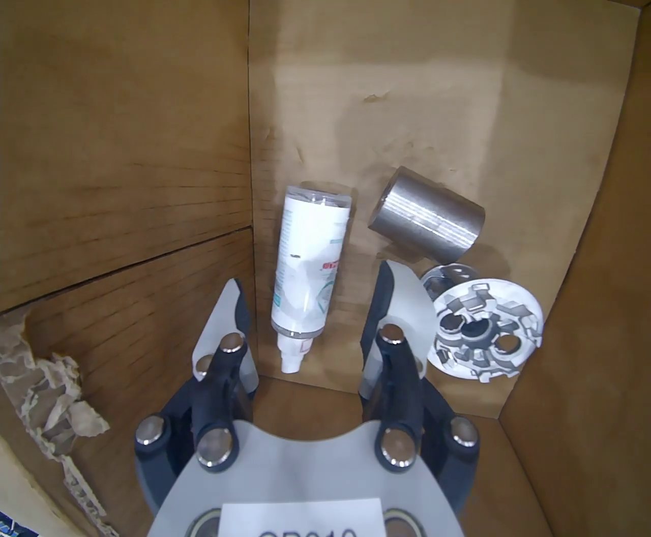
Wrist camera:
Question: Tell me how far into the scene the metal cylinder near <426, 224> sits, measured from the camera.
Answer: 4.7 in.

Question: Tell me how far into the scene the toothed metal disc near <482, 331> sits, measured from the camera.
Answer: 5.5 in.

Question: Tell me how far into the scene the box near <127, 127> sits, measured from the camera.
Answer: 3.2 in.

